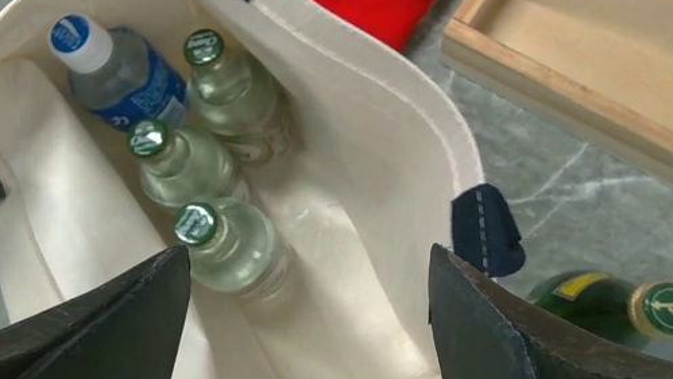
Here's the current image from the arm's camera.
Question: If the beverage seen at (x=120, y=78) and the green-capped bottle seen at (x=625, y=312) traded places, would the green-capped bottle seen at (x=625, y=312) then be on the left or right of the beverage seen at (x=120, y=78) in the photo?
Answer: left

Question: Facing the lens head-on, would the beverage seen at (x=120, y=78) be off to your left or right?
Answer: right

